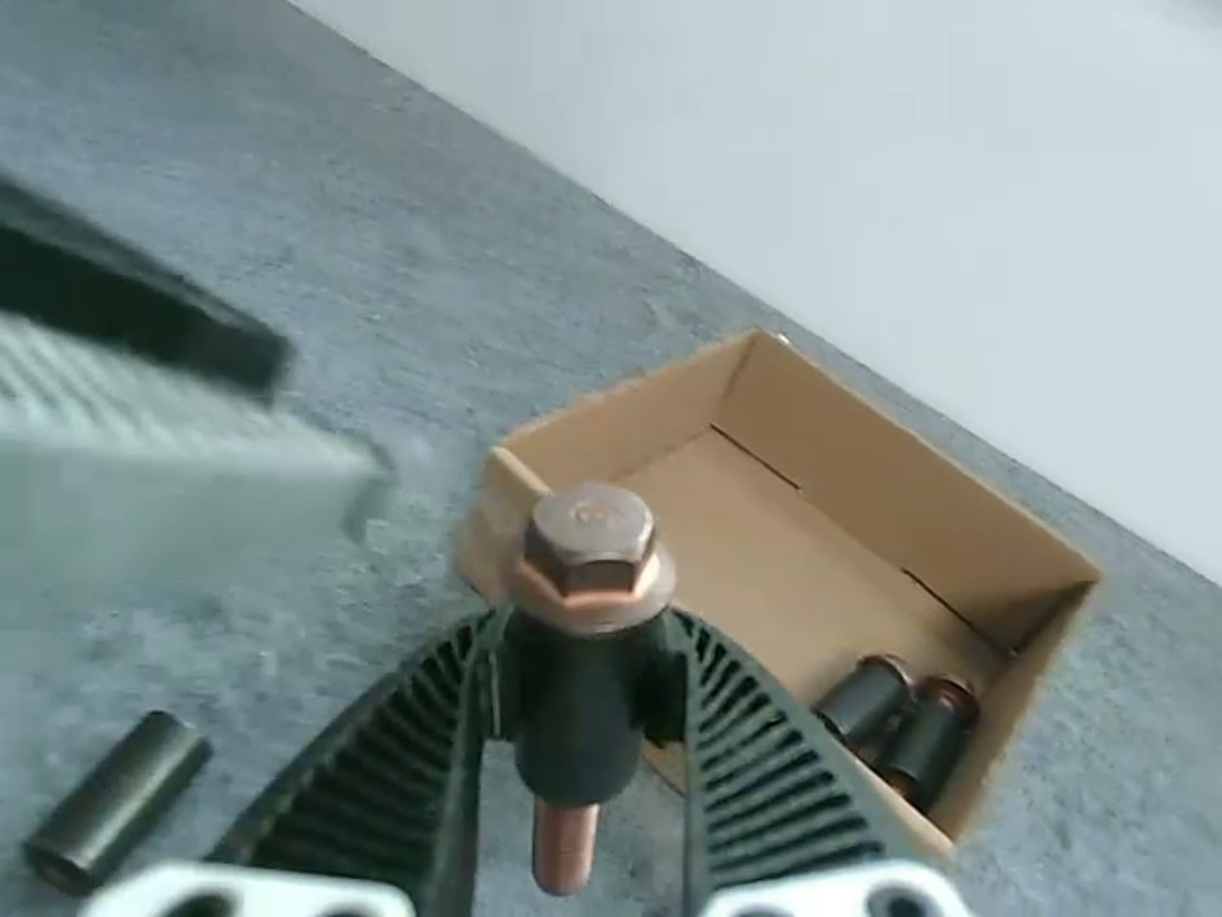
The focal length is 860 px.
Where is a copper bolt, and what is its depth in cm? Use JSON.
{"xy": [590, 553], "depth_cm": 10.2}
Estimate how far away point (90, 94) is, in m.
0.416
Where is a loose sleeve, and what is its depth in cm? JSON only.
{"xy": [117, 797], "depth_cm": 17.8}
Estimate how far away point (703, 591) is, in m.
0.297
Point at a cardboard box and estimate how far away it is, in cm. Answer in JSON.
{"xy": [965, 497], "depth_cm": 31.3}
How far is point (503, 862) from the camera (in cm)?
20.7
